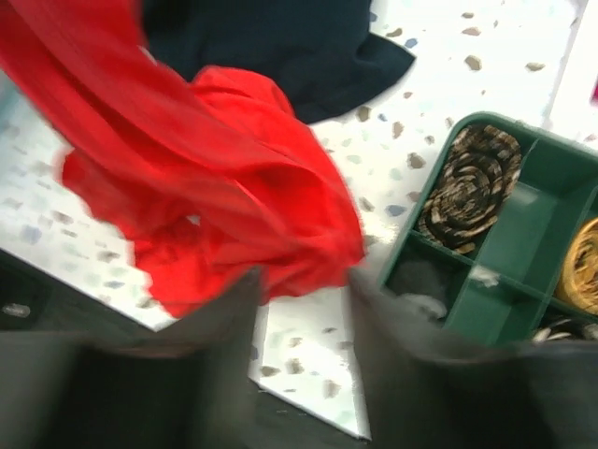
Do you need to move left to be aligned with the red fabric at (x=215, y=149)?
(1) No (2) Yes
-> 2
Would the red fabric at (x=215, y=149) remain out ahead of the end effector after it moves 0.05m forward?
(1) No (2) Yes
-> 2
